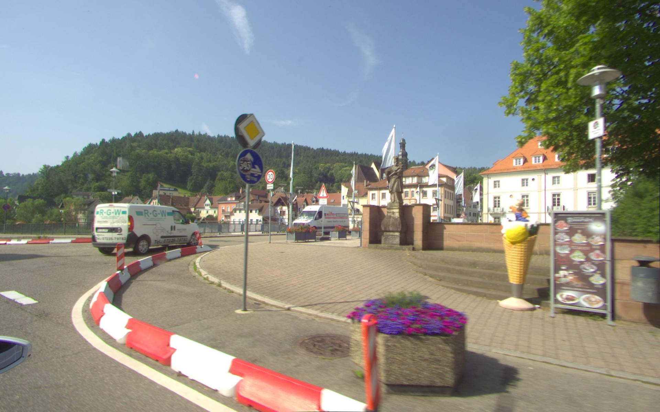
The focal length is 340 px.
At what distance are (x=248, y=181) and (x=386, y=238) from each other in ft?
25.9

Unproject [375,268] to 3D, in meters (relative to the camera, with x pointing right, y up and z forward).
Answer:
(1.26, -1.50, 9.37)

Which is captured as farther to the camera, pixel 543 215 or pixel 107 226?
pixel 543 215

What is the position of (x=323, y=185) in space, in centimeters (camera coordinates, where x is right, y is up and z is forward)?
(-43, 159, 2065)

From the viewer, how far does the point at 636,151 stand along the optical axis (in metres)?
8.54

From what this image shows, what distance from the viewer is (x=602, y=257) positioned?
5.49m

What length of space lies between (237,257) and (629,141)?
11.5 meters

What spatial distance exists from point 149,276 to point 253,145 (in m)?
4.82

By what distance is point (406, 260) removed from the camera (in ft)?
34.4

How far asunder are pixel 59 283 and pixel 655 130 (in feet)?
44.0

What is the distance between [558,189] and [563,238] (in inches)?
2274

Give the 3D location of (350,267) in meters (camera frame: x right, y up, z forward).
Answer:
(0.56, -1.48, 9.36)

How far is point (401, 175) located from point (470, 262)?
16.7 ft

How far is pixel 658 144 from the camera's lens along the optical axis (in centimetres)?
921

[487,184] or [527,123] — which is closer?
[527,123]

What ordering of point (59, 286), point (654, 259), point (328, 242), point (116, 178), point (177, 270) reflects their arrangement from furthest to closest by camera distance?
point (116, 178) > point (328, 242) > point (177, 270) > point (59, 286) > point (654, 259)

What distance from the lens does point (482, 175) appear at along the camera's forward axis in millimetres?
61605

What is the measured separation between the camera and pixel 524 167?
57472mm

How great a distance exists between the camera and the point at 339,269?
29.9 ft

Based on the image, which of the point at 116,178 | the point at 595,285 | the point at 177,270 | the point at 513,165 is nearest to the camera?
the point at 595,285

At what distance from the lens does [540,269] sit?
719 cm

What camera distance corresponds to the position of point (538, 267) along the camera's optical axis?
745 cm

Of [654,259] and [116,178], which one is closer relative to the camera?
[654,259]
